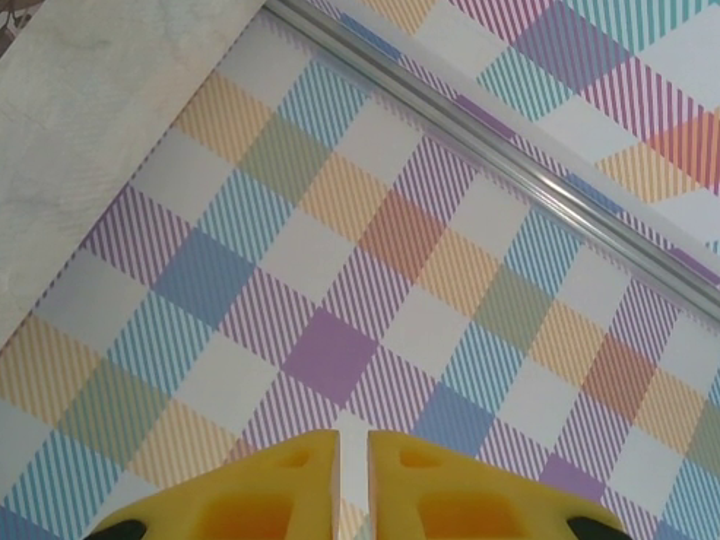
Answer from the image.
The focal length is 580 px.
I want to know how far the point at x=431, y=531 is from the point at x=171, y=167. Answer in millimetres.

662 mm.

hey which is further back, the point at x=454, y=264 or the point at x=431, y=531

The point at x=454, y=264.

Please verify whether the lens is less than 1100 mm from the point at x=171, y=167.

Yes.

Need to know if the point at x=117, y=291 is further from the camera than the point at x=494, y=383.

No.

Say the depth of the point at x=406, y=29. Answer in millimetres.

652 mm.

